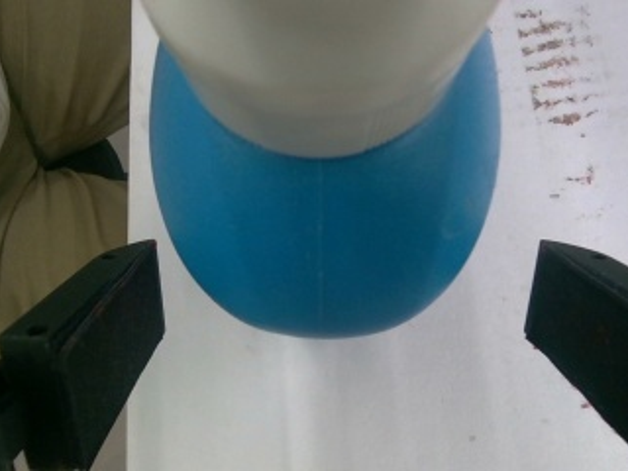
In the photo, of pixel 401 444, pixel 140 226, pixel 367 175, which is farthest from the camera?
pixel 140 226

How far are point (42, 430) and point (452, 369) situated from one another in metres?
0.185

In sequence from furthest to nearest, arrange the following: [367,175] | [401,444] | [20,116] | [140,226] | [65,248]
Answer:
[20,116] > [65,248] > [140,226] > [401,444] > [367,175]

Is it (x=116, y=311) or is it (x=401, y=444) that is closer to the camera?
(x=116, y=311)

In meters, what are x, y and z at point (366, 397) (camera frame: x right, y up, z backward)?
(0.025, -0.078, -0.207)

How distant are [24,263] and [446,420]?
311 mm

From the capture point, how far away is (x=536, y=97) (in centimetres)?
23.6

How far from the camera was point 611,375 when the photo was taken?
0.248ft

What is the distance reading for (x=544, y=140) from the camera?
0.231m

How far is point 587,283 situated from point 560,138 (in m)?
0.183

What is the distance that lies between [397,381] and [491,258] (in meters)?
0.078

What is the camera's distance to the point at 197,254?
0.198ft

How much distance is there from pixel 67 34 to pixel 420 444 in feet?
1.375

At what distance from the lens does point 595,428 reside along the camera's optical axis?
7.95 inches

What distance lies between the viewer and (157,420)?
8.20 inches

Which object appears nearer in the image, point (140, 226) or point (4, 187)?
point (140, 226)

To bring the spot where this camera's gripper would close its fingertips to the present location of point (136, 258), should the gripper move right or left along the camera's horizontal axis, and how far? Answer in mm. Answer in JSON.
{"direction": "left", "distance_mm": 42}

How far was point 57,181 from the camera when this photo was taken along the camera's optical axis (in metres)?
0.373

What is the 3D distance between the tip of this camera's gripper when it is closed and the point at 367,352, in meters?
0.113

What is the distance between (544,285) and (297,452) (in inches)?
6.14

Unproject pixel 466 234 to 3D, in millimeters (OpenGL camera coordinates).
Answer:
(20, 0, -58)

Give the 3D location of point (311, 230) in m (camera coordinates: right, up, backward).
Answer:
(0.000, 0.001, -0.053)

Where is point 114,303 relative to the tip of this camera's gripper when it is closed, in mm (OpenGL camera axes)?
(-41, -6, 38)

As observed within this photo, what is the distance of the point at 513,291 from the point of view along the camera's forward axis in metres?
0.216

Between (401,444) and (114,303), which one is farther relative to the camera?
(401,444)

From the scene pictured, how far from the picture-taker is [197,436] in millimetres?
206

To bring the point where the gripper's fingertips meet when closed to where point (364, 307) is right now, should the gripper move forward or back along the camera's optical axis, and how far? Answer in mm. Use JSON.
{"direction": "back", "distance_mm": 55}
